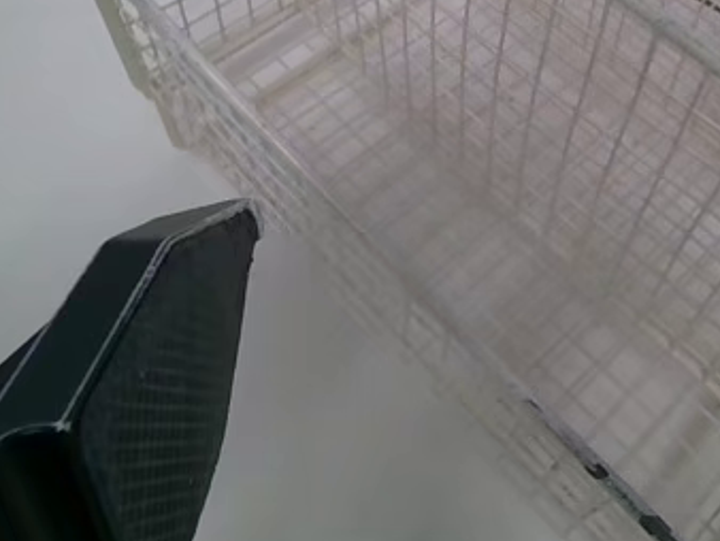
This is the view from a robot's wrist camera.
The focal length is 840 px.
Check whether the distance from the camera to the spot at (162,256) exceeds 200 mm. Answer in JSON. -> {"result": false}
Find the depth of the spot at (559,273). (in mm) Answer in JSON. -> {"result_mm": 291}
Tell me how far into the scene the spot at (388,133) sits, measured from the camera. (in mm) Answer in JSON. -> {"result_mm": 321}
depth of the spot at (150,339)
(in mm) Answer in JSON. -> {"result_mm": 73}
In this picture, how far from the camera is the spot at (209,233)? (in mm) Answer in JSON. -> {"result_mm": 89}
